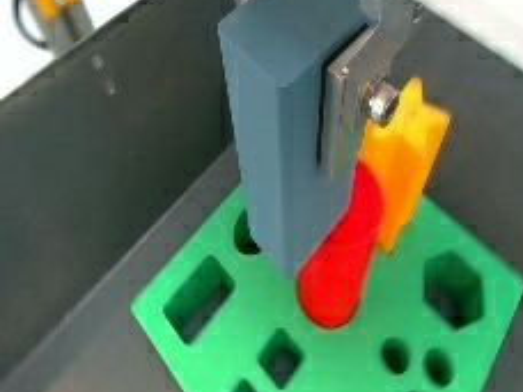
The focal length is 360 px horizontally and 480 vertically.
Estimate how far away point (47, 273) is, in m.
0.310
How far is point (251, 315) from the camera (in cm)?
28.3
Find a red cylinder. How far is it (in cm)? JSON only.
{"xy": [331, 283], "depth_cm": 22.8}
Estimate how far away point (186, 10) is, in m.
0.329
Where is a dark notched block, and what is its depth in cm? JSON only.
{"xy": [276, 46], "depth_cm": 11.2}
